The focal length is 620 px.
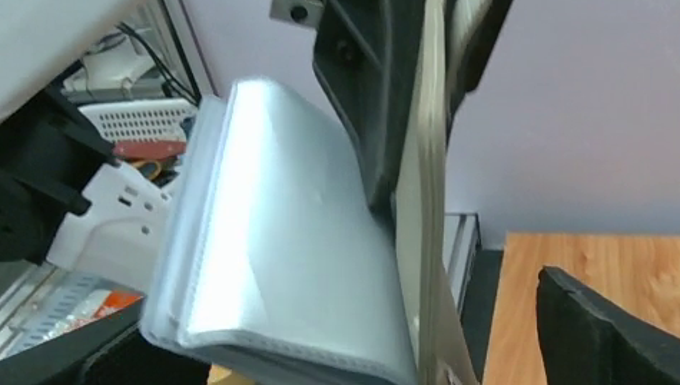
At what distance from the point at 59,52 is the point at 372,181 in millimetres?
226

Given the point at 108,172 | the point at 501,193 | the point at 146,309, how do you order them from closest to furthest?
the point at 146,309, the point at 108,172, the point at 501,193

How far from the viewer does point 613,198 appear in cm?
66.3

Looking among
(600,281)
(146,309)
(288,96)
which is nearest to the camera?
(146,309)

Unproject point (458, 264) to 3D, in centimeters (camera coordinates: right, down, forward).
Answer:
(13.5, 8.0, 68.1)

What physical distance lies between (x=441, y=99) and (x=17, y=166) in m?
0.282

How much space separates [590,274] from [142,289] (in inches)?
17.46

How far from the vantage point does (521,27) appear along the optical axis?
58.9cm

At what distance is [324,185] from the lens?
14.7cm

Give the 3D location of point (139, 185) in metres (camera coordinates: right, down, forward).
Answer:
(-0.124, -0.004, 0.400)

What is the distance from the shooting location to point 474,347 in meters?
0.589

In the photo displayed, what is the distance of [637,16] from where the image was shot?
54.5 centimetres

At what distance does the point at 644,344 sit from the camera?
0.089m

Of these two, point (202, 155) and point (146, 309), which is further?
point (202, 155)

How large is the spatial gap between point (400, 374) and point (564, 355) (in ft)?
0.108

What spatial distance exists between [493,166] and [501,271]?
12.1cm

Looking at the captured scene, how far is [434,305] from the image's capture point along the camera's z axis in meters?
0.127

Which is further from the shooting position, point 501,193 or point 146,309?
point 501,193

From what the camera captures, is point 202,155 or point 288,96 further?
point 288,96

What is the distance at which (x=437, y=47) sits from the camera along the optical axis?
0.145 m

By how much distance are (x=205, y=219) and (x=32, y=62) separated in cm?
23.5

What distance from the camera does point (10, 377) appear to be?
8.5 cm

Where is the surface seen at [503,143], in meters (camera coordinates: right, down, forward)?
(0.182, -0.054, 0.671)
